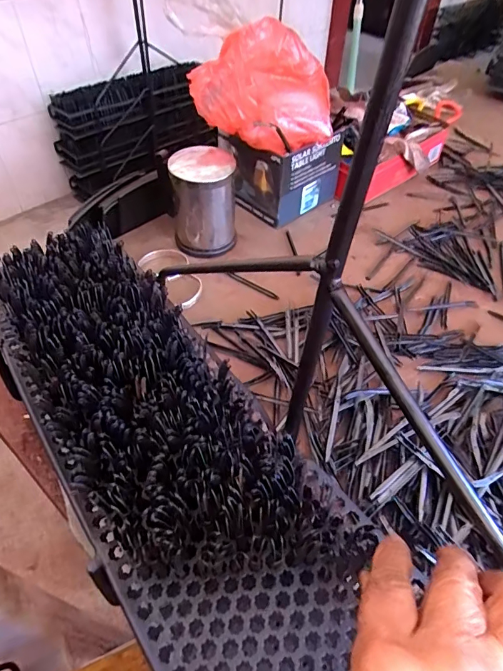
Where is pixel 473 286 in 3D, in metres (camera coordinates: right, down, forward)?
(0.283, -0.062, 0.551)

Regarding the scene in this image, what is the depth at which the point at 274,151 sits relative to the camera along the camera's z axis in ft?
1.761

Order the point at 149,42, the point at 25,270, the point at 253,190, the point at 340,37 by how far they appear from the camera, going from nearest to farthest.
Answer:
the point at 25,270
the point at 253,190
the point at 149,42
the point at 340,37

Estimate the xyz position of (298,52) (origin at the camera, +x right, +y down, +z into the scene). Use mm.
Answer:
(58, -348, 531)

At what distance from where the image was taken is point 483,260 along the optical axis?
57.9cm

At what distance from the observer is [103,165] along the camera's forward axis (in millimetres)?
1503

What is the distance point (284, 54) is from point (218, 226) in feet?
0.723

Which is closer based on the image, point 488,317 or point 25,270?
point 25,270

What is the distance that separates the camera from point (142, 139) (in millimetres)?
1505

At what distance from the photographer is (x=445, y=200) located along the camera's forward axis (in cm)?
67.1

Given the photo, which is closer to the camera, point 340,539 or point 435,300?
point 340,539

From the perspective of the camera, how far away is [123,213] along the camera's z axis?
1.896 feet

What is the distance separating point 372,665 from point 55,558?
0.861 meters

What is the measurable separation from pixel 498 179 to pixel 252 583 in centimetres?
71.7

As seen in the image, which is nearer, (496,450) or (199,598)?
(199,598)

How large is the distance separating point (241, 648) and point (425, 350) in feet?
1.146

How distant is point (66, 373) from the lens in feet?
0.978

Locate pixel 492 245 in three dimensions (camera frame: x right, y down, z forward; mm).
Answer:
(334, -125, 598)

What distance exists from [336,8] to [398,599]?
239.4 cm

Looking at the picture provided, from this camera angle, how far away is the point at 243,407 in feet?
0.939

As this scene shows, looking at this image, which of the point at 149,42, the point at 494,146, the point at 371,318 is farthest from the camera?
the point at 149,42

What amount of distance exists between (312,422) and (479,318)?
26.3cm

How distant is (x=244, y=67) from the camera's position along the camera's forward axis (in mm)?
524
